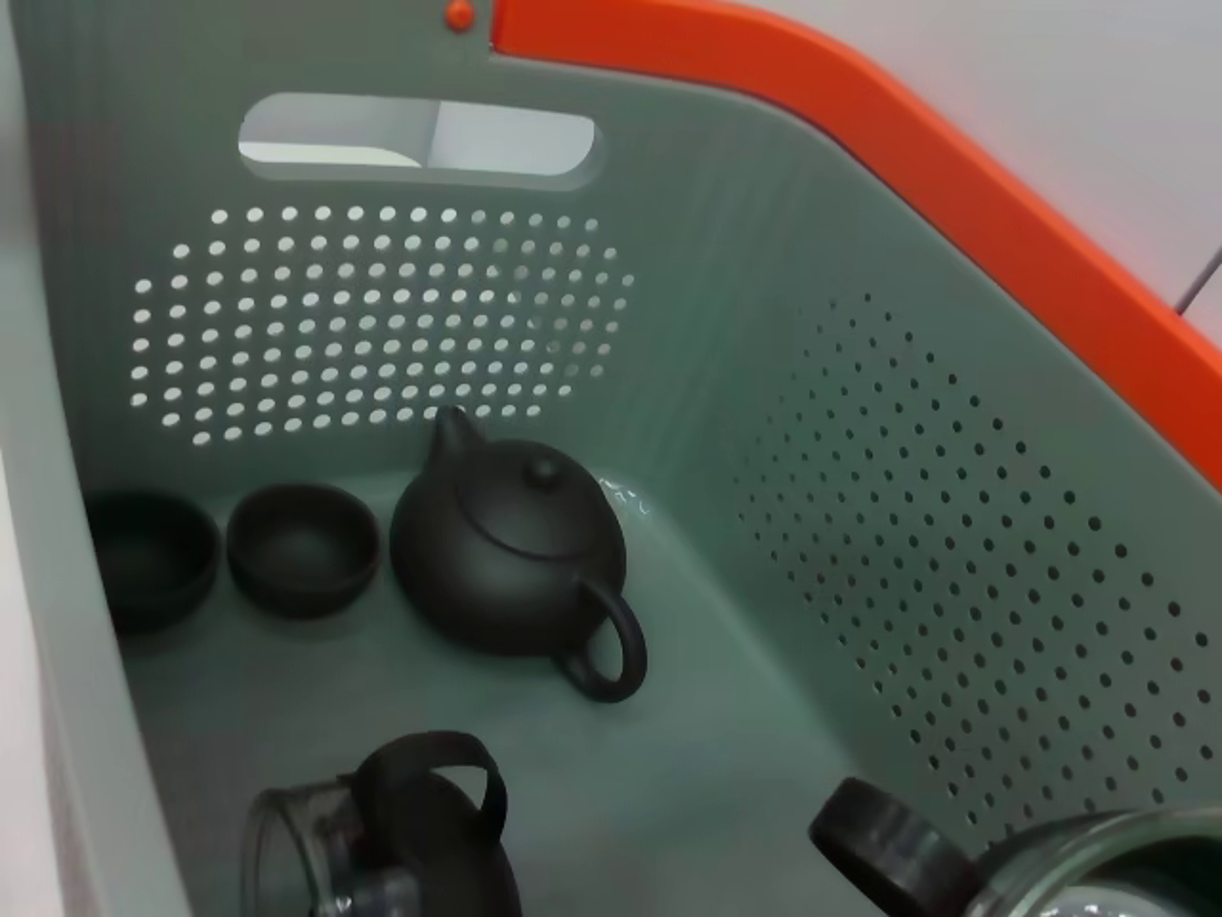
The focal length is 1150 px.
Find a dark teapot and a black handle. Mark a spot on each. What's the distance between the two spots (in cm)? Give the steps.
Dark teapot: at (506, 539), depth ~ 36.7 cm
Black handle: at (604, 688), depth ~ 38.0 cm
Difference across the image ~ 5.9 cm
Depth difference = 38.0 - 36.7 = 1.3 cm
Distance = sqrt(difference across the image**2 + depth difference**2) = sqrt(5.9**2 + 1.3**2) = 6.0 cm
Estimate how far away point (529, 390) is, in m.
0.434
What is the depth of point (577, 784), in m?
0.365
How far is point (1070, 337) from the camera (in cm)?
31.3
